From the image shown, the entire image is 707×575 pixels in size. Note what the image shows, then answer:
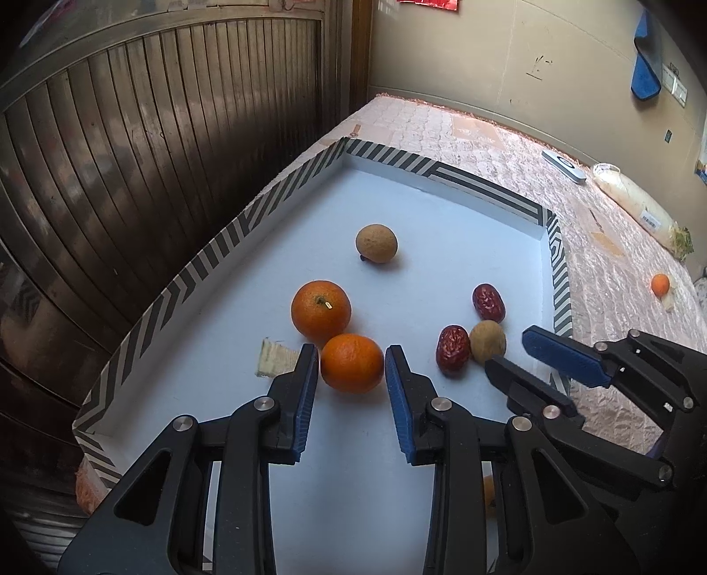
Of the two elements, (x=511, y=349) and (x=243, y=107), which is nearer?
(x=511, y=349)

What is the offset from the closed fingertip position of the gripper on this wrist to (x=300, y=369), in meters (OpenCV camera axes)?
(-0.018, -0.004, -0.032)

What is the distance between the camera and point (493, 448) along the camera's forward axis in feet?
0.205

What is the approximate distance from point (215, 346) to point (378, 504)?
12.8 cm

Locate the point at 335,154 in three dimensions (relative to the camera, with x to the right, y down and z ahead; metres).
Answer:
(-0.014, -0.132, 0.244)

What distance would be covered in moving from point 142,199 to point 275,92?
30.2 centimetres

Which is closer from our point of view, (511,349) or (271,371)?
(271,371)

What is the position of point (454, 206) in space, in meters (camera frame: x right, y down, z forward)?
(0.101, -0.080, 0.241)

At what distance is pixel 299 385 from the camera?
0.090 metres

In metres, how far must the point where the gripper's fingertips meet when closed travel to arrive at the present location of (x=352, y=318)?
0.039

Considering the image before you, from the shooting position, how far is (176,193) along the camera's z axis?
25.9 cm

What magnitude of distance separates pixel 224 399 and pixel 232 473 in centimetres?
9.3

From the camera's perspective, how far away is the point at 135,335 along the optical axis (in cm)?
11.5

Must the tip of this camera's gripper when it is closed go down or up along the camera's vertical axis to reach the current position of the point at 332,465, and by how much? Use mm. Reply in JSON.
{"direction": "down", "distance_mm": 53}

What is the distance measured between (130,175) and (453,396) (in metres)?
0.327

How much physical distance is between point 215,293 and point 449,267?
0.167 m

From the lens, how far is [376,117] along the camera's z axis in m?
0.395

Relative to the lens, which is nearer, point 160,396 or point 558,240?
point 160,396

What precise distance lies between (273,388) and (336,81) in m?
0.715

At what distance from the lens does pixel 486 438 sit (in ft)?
0.216

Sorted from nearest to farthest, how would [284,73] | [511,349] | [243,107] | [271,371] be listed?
[271,371]
[511,349]
[243,107]
[284,73]

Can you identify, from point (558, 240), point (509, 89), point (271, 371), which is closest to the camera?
point (271, 371)

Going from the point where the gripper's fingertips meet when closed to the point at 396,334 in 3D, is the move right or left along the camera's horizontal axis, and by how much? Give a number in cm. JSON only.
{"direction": "right", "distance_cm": 2.8}

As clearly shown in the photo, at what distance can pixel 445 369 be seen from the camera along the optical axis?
138 mm

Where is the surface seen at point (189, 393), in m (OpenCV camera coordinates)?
(-0.092, 0.060, 0.130)

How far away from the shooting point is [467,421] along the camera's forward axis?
69 mm

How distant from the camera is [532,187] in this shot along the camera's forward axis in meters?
0.293
